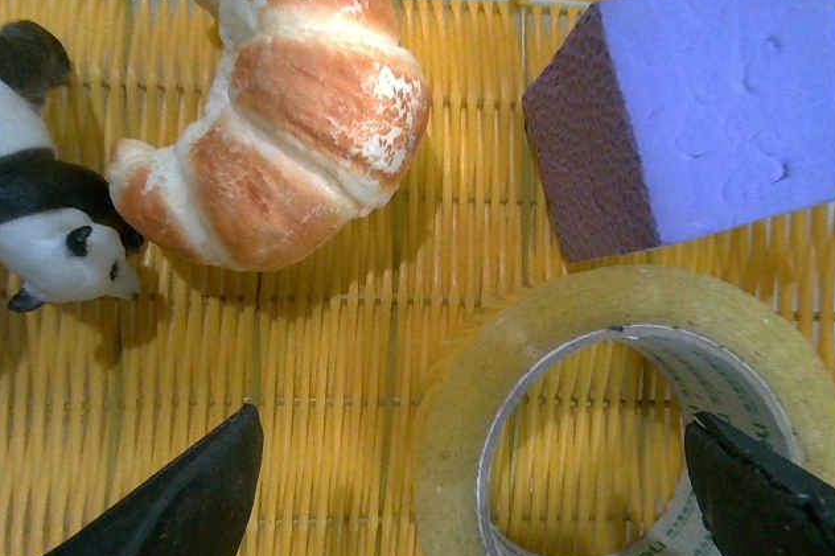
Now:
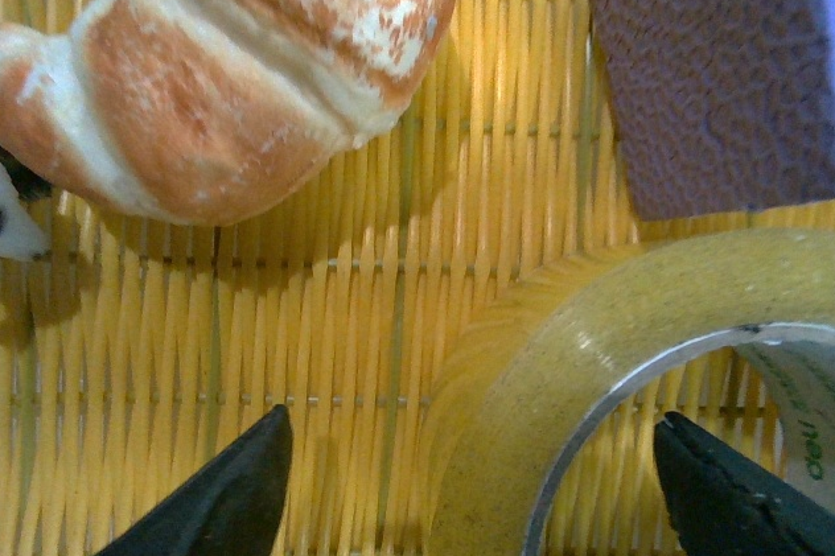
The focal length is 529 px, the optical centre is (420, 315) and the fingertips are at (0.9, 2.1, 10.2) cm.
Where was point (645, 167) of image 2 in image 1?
[565, 224]
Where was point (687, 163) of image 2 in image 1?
[587, 223]
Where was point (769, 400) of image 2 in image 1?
[672, 394]
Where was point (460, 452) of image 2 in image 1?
[435, 412]
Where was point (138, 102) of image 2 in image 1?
[226, 194]
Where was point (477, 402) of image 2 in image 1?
[445, 380]
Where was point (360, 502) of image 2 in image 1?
[366, 479]
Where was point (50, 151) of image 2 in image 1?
[162, 224]
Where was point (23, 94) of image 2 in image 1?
[146, 188]
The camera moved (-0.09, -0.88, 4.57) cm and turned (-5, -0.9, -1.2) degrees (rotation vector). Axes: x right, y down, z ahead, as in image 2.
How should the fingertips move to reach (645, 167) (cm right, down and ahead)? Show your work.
Same point in image 1: (565, 224)
Lens distortion: small
Corrected for the turn = (565, 224) rotated by (5, 0.9, 1.2) degrees = (579, 178)
Parallax in x = 579 - 645 = -66 px
Pixels from centre = 579 - 420 = 159 px
Depth = (focal length × move right - pixels from centre × move ahead) / parallax = (529 × (-0.09) - 159 × 4.57) / (-66) = (-47.61 - 726.63) / (-66) = -774.24 / (-66) = 11.7 cm
Right of the camera = (x - centre x) × depth / focal length = (645 - 420) × 11.7 / 529 = 5.0 cm
Down from the camera = (y - centre y) × depth / focal length = (167 - 315) × 11.7 / 529 = -3.3 cm
From the fingertips = (right, down, depth) - fingertips = (5.0, -3.3, 11.7) - (0.9, 2.1, 10.2) = (4.1, -5.4, 1.5) cm
Between the fingers? no
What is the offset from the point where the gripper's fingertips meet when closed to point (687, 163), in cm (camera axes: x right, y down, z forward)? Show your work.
Same point in image 1: (587, 223)
Lens distortion: small
Corrected for the turn = (587, 223) rotated by (5, 0.9, 1.2) degrees = (602, 178)
Parallax in x = 602 - 687 = -85 px
Pixels from centre = 602 - 420 = 182 px
Depth = (focal length × move right - pixels from centre × move ahead) / parallax = (529 × (-0.09) - 182 × 4.57) / (-85) = (-47.61 - 831.74) / (-85) = -879.35 / (-85) = 10.3 cm
Right of the camera = (x - centre x) × depth / focal length = (687 - 420) × 10.3 / 529 = 5.2 cm
Down from the camera = (y - centre y) × depth / focal length = (163 - 315) × 10.3 / 529 = -3.0 cm
From the fingertips = (right, down, depth) - fingertips = (5.2, -3.0, 10.3) - (0.9, 2.1, 10.2) = (4.3, -5.1, 0.1) cm
Between the fingers? no
